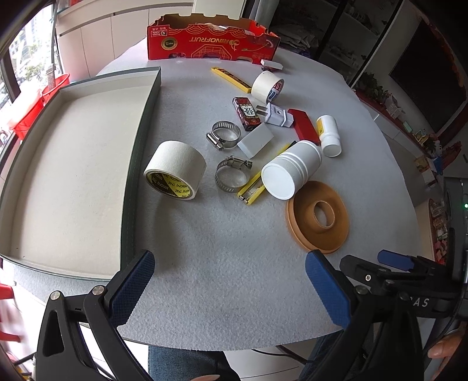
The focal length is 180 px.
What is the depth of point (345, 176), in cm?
22.8
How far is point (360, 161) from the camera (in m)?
0.257
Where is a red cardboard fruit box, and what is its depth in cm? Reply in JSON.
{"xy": [244, 45], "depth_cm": 28.7}
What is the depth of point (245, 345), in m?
0.119
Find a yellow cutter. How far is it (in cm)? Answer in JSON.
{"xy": [249, 193], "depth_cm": 17.4}
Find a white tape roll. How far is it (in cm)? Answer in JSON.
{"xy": [174, 171], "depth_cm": 12.4}
